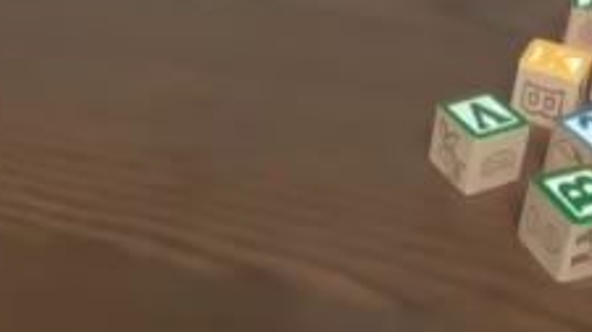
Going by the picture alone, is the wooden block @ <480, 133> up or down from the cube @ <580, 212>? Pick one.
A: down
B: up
B
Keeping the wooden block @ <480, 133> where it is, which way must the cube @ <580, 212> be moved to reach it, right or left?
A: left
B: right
A
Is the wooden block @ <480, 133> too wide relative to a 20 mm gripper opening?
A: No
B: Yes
B
